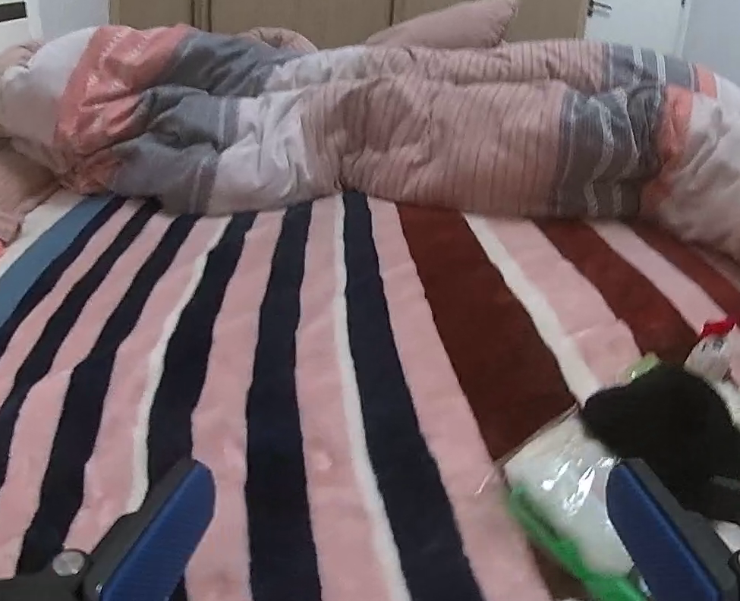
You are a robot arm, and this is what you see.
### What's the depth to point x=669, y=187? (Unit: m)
Roughly 0.482m

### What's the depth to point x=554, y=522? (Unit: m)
Roughly 0.188m

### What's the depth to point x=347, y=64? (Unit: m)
Roughly 0.612m

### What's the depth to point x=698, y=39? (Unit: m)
Roughly 2.038m

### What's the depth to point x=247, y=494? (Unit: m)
Roughly 0.232m

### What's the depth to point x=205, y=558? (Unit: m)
Roughly 0.198m

